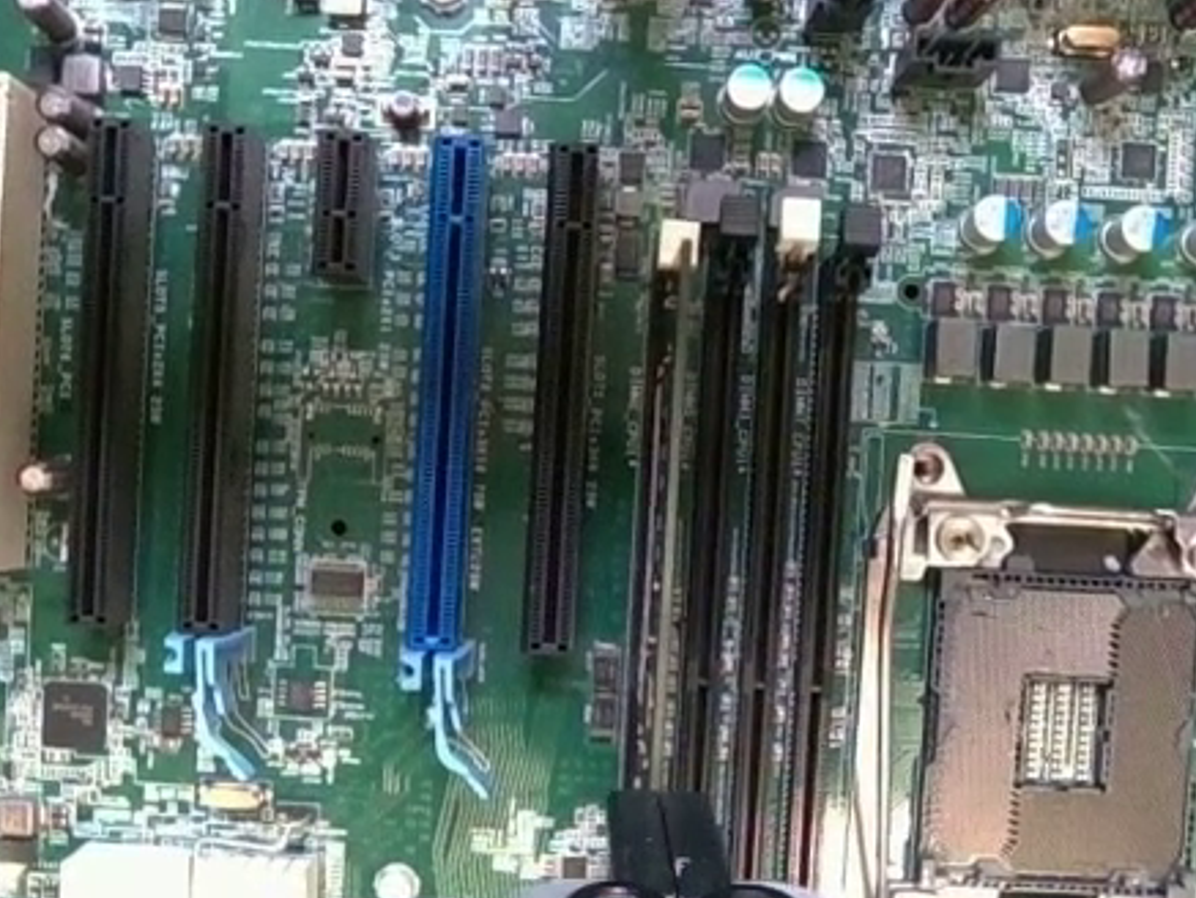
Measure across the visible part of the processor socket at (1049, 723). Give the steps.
Real size ≈ 7.1 cm
Opposite edges: (1040, 892), (1061, 504)
Size in the image = √((1061 − 1040)² + (892 − 504)²) = 389 px
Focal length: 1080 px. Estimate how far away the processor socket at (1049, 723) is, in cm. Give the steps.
Distance = focal length × real size / size in the image = 1080 × 7.1 / 389 = 19.7 cm
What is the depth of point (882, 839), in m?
0.197
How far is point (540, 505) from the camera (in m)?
0.190
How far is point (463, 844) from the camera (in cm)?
20.0
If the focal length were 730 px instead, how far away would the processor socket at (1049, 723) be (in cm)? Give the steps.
Distance = focal length × real size / size in the image = 730 × 7.1 / 389 = 13.3 cm
